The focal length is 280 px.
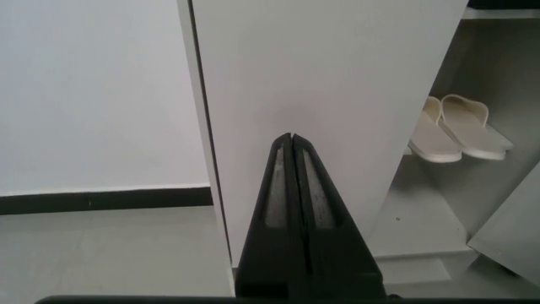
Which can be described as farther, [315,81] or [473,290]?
[473,290]

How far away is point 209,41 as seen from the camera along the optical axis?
0.872ft

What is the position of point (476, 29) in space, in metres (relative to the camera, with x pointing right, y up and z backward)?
(0.448, 0.275, -0.591)

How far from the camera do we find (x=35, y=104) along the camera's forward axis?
633mm

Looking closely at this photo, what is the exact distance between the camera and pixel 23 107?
63.6 cm

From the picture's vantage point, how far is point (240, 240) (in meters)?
0.492

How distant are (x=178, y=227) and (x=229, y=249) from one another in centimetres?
38.2

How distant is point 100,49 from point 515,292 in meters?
1.121

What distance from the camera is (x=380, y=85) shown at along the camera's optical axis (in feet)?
1.038

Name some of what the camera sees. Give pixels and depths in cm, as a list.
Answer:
- white slippers (460, 138): 48.3 cm

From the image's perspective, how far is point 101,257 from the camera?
754 millimetres

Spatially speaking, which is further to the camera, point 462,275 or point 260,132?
point 462,275

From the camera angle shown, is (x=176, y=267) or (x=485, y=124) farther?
(x=176, y=267)

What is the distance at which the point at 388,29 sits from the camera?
276 millimetres

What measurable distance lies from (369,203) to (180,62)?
473 millimetres

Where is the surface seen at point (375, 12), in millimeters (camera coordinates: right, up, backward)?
(103, 139, -265)

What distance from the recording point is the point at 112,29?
0.541 metres

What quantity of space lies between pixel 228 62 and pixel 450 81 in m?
0.626
